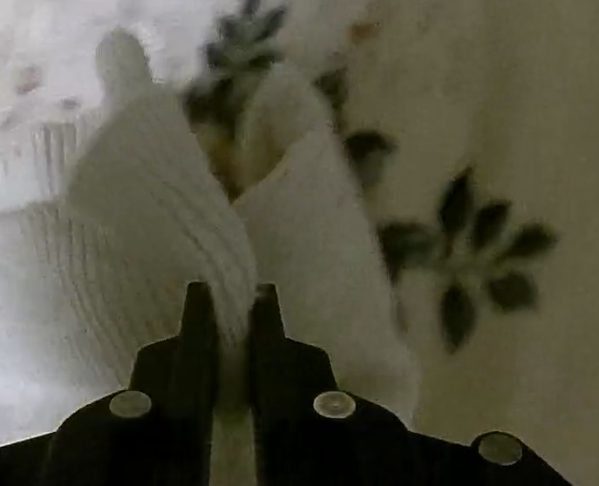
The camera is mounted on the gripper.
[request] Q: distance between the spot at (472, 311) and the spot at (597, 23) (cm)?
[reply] Around 10.8 cm.
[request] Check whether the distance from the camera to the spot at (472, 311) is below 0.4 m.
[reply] Yes.
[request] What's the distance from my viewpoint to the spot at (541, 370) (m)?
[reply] Around 0.166 m.
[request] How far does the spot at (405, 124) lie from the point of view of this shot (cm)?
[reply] Around 18.7 cm.
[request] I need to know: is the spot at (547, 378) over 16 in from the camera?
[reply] No.
